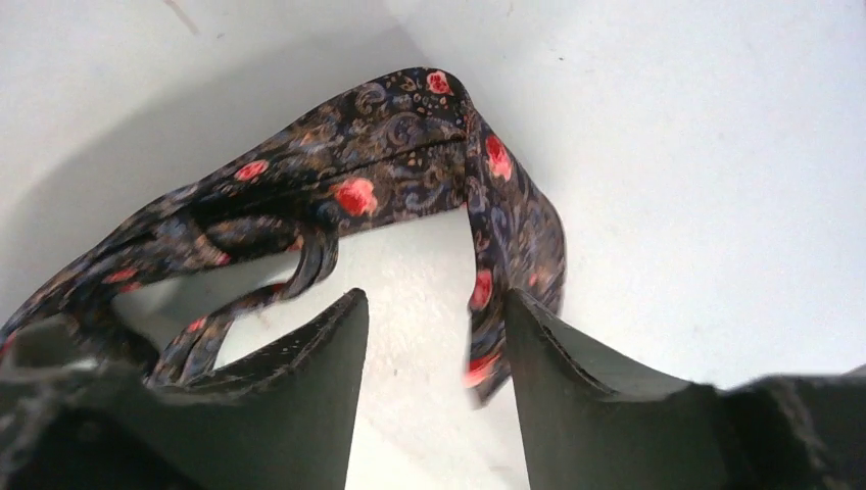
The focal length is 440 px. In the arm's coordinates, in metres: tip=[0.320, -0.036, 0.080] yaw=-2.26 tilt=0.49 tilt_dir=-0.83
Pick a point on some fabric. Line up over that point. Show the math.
Fabric: pixel (392, 157)
Going straight down, the gripper lands at: (425, 223)
Gap right in the picture ≈ -0.014 m
Gap up in the picture ≈ 0.036 m
Picture right, in the arm's axes = (cos(yaw), sin(yaw)) = (cos(-2.26), sin(-2.26)) = (-0.636, -0.772)
Picture up, in the arm's axes = (-sin(yaw), cos(yaw)) = (0.772, -0.636)
Move = gap right × picture right + gap up × picture up = -0.014 × (-0.636, -0.772) + 0.036 × (0.772, -0.636) = (0.037, -0.012) m
Goal = tip + move = (0.320, -0.036) + (0.037, -0.012) = (0.357, -0.048) m
Distance to move = √(0.037² + (-0.012)²) = 0.039 m
Lined up already (within 0.02 m)? 0.039 ≥ 0.02, so no
